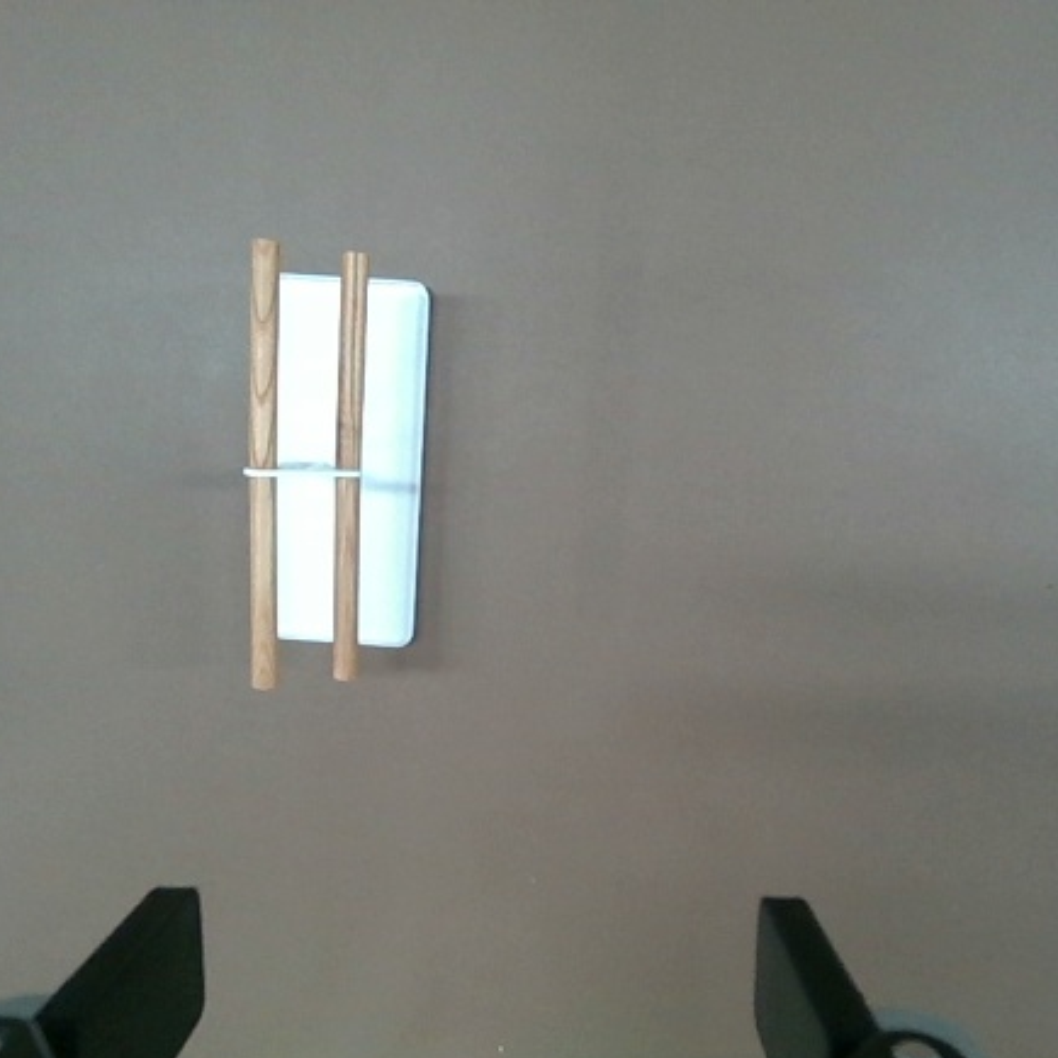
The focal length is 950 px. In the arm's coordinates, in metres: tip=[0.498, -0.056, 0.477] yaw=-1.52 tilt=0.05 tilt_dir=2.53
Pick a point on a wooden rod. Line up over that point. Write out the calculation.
Wooden rod: pixel (356, 266)
Where the gripper would land: (547, 595)
Offset right in the picture ≈ -0.097 m
Offset up in the picture ≈ 0.196 m
Picture right, in the arm's axes = (cos(yaw), sin(yaw)) = (cos(-1.52), sin(-1.52)) = (0.051, -0.999)
Picture up, in the arm's axes = (-sin(yaw), cos(yaw)) = (0.999, 0.051)
Move = offset right * picture right + offset up * picture up = -0.097 * (0.051, -0.999) + 0.196 * (0.999, 0.051) = (0.191, 0.107) m
New position = tip + move = (0.498, -0.056) + (0.191, 0.107) = (0.689, 0.051) m
Distance to move = sqrt(0.191^2 + 0.107^2) = 0.219 m
Lined up already (within 0.02 m)? 0.219 >= 0.02, so no
